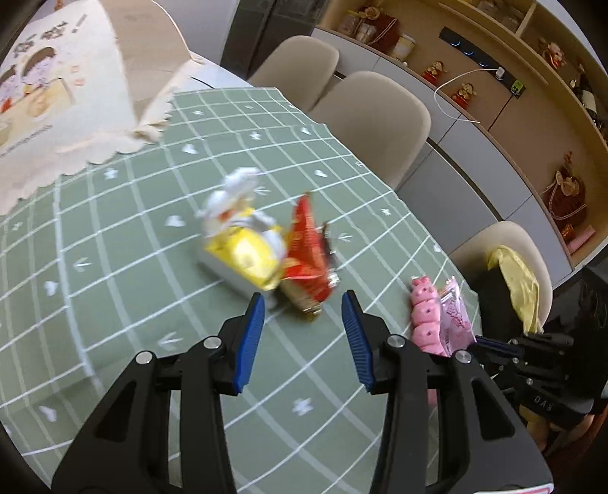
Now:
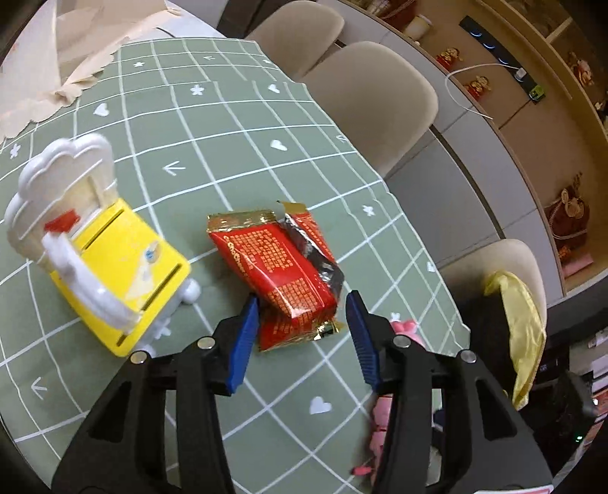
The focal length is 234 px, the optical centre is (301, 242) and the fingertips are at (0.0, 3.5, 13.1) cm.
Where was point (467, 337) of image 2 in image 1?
[476, 299]
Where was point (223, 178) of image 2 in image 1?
[294, 196]
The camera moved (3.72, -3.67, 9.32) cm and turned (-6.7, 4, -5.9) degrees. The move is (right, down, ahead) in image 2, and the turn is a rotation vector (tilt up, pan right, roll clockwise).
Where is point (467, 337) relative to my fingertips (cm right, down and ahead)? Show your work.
In image 1: (476, 299)
Lens distortion: large, but it has little effect on this depth
Without the rotation = (476, 299) rotated by (6.7, -4, 5.9) degrees = (443, 284)
Disparity in y = 284 - 337 = -53 px
Pixels from centre = 284 - 242 = 42 px
Depth = (focal length * move down - pixels from centre * move ahead) / disparity = (234 * (-3.67) - 42 * 9.32) / (-53) = (-858.78 - 391.44) / (-53) = -1250.22 / (-53) = 23.6 cm
Right of the camera: about 22.4 cm
Down from the camera: about 12.8 cm
Offset = (right, down, depth) - fingertips = (22.4, 12.8, 23.6) - (0.0, 3.5, 13.1) = (22.4, 9.3, 10.5) cm
Between the fingers? no
